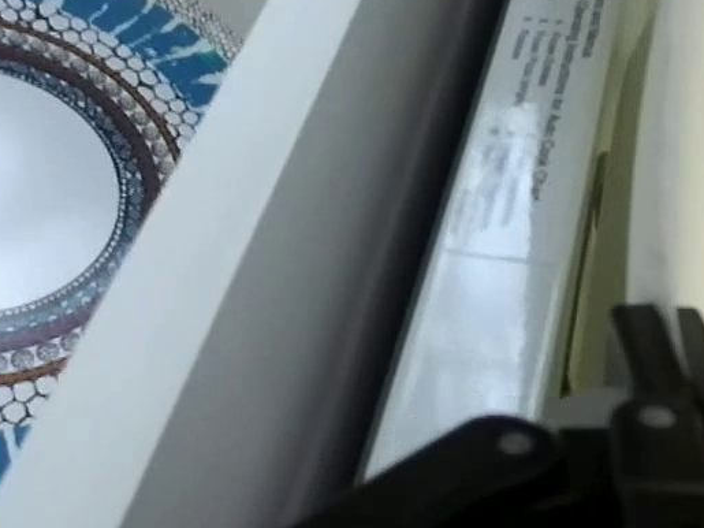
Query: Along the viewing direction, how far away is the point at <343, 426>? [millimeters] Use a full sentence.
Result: From the lens, the point at <343, 426> is about 219 millimetres away.
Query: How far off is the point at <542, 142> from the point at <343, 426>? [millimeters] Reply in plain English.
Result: Straight-line distance, the point at <343, 426> to the point at <542, 142>: 80 millimetres.
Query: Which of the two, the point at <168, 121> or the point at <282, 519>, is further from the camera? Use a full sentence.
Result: Between the point at <168, 121> and the point at <282, 519>, the one lying at greater depth is the point at <168, 121>.
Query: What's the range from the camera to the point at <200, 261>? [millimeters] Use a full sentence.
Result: Judging by eye, the point at <200, 261> is 167 millimetres from the camera.
